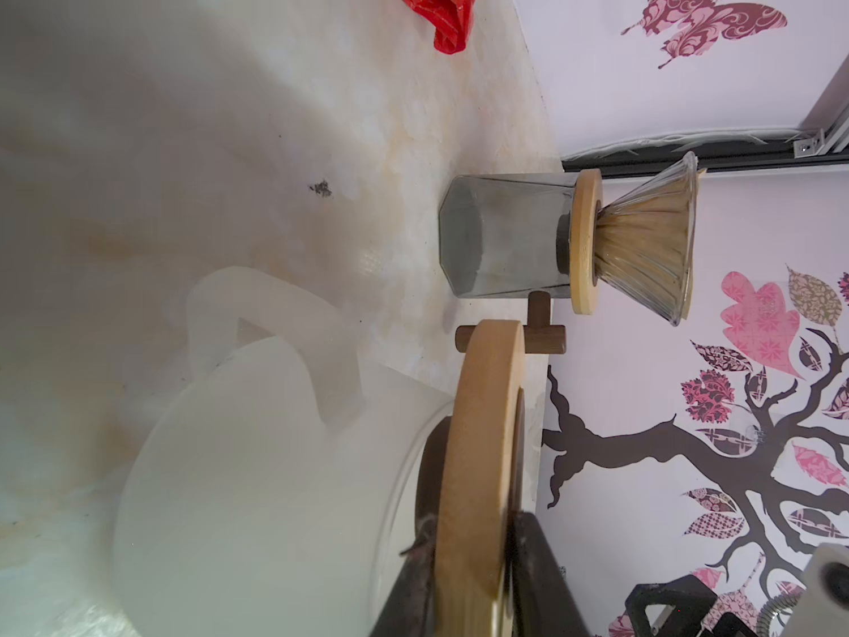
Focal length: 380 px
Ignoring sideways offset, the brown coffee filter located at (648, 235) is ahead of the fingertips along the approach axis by 17.2 cm.
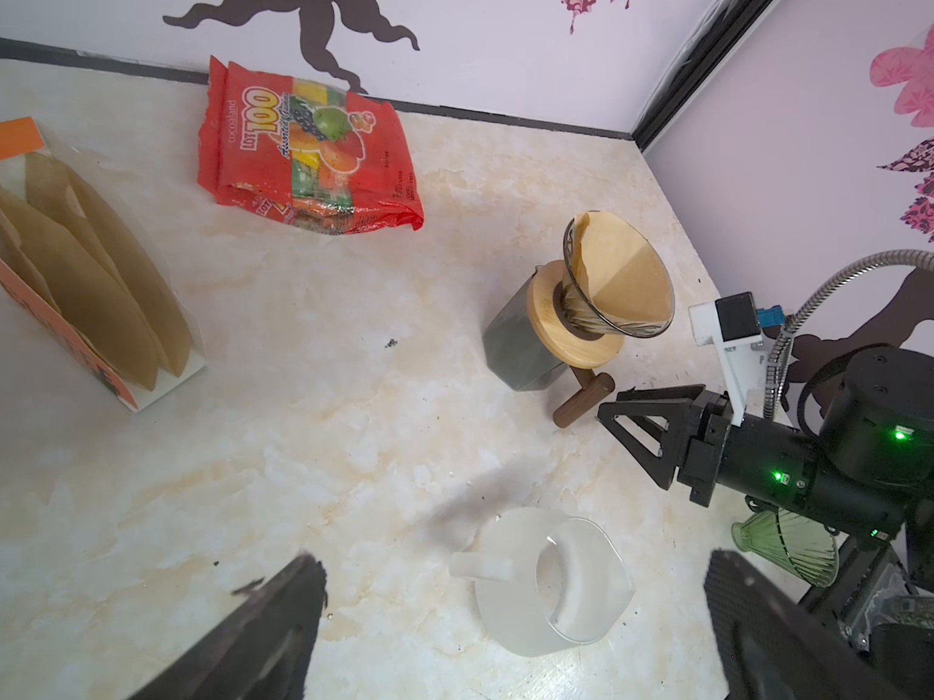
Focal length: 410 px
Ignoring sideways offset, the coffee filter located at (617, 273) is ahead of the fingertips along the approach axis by 29.1 cm.
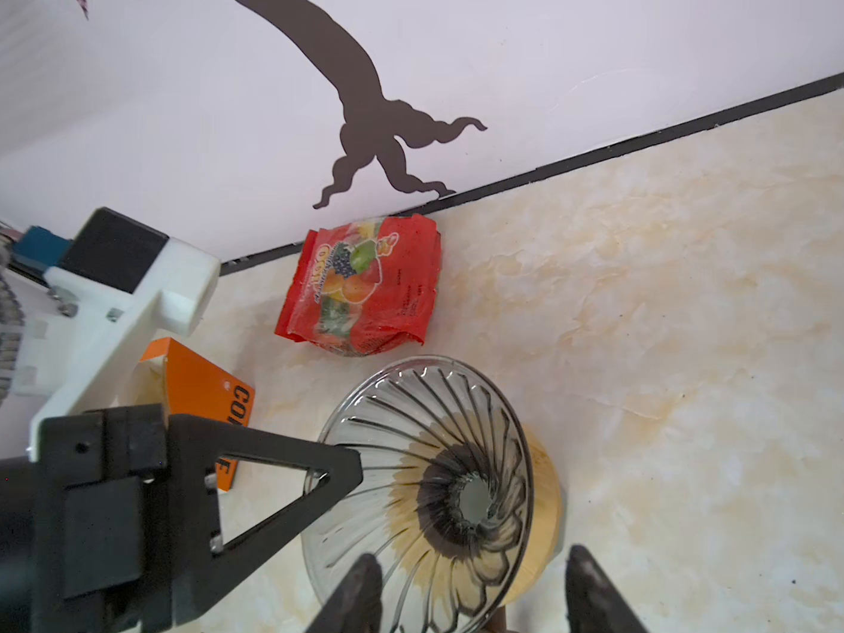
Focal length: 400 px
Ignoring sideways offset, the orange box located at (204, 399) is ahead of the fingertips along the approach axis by 27.8 cm.
